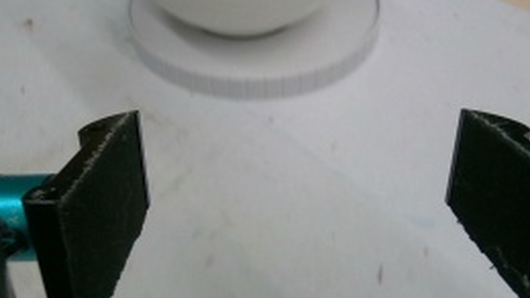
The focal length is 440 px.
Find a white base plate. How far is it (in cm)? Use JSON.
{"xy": [282, 64], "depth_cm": 25.2}
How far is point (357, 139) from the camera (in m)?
0.23
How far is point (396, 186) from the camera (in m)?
0.21
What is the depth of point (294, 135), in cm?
23.5
